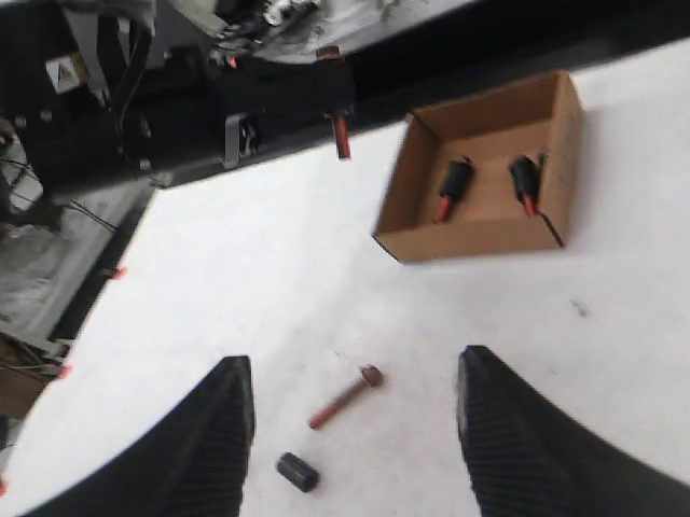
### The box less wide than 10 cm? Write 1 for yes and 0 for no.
0

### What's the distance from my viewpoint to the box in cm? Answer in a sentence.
From the lens, the box is about 48.1 cm away.

